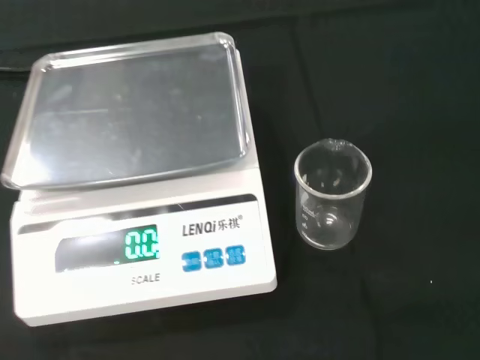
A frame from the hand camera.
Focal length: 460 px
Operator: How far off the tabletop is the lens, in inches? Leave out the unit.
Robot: 12.7
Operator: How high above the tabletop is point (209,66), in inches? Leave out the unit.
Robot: 2.7
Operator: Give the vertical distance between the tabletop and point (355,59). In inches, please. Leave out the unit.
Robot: 0.0
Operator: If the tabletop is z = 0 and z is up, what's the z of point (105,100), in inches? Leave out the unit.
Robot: 2.7
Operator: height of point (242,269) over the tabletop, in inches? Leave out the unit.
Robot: 1.1
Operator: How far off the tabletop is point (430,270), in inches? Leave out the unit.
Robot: 0.0
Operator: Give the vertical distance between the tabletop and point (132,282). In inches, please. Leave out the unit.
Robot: 1.1
